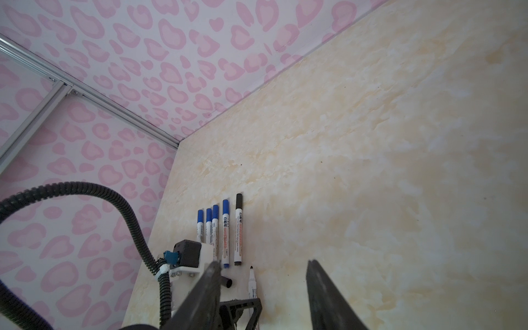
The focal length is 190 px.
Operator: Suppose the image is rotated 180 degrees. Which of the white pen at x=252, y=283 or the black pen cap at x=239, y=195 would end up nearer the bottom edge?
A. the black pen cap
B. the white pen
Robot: A
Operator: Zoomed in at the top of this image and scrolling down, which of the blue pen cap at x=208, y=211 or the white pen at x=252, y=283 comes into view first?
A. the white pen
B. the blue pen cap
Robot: B
